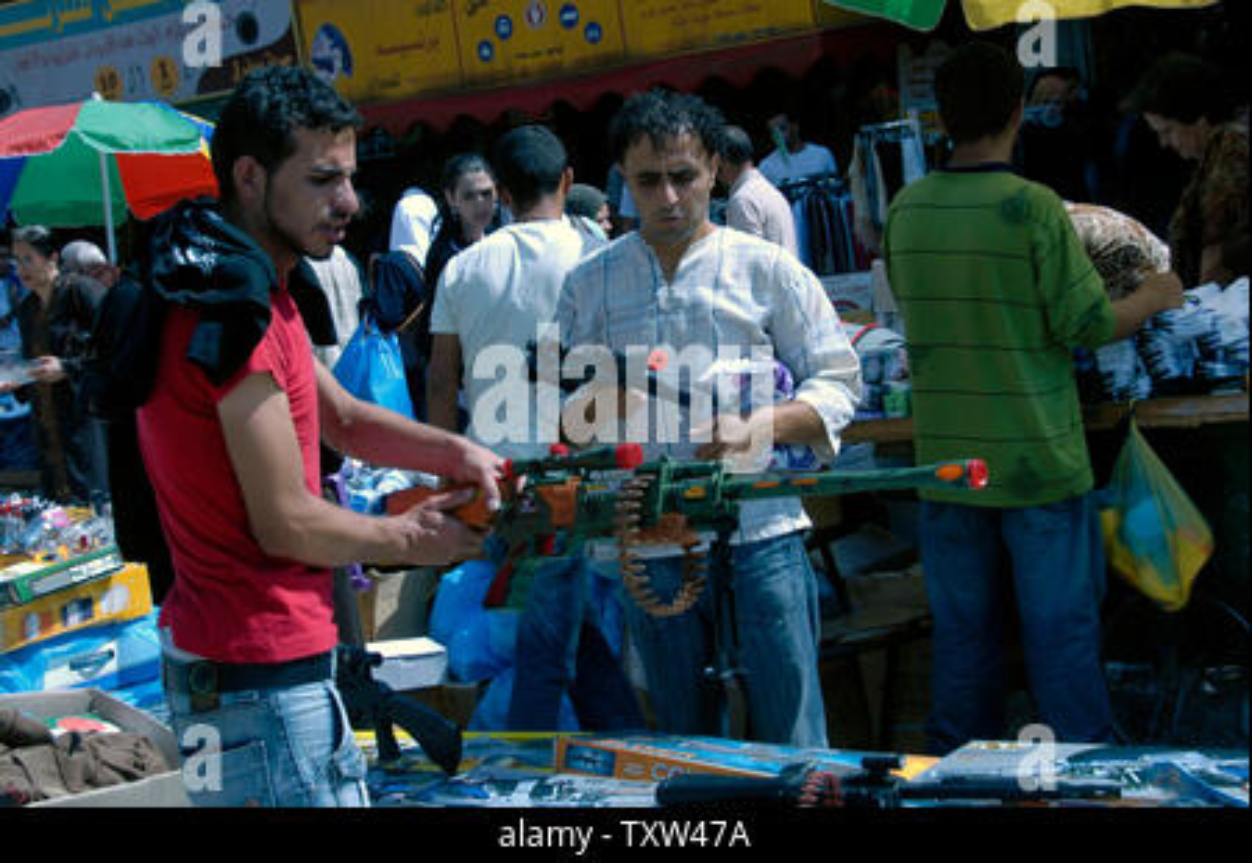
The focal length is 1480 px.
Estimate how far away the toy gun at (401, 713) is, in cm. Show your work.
Edge pixels: (336, 665), (457, 773)
Real span ≈ 34.9 cm
Apparent span = √((457 − 336)² + (773 − 665)²) = 162 px
Depth = focal length × real span ÷ apparent span = 1480 × 34.9 ÷ 162 = 318.8 cm
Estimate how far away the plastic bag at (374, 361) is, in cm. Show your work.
Edge pixels: (334, 365), (415, 415)
Real span ≈ 35.3 cm
Apparent span = √((415 − 334)² + (415 − 365)²) = 95 px
Depth = focal length × real span ÷ apparent span = 1480 × 35.3 ÷ 95 = 549.9 cm
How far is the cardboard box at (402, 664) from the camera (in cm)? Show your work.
Edge pixels: (373, 669), (448, 663)
Real span ≈ 21.4 cm
Apparent span = √((448 − 373)² + (669 − 663)²) = 75 px
Depth = focal length × real span ÷ apparent span = 1480 × 21.4 ÷ 75 = 422.3 cm
